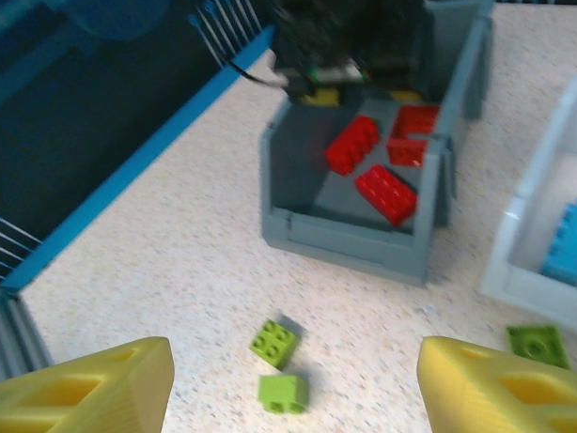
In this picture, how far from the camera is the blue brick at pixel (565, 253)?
Measured from the camera, the blue brick at pixel (565, 253) is 25.8 centimeters away.
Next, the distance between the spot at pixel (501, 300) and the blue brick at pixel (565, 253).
The spot at pixel (501, 300) and the blue brick at pixel (565, 253) are 5.6 centimeters apart.
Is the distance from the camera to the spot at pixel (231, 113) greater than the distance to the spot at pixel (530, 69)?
Yes.
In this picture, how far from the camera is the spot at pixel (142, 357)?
The spot at pixel (142, 357) has a depth from the camera of 7.7 centimeters.
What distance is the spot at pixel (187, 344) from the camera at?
The distance between the lens and the spot at pixel (187, 344) is 36.8 centimeters.
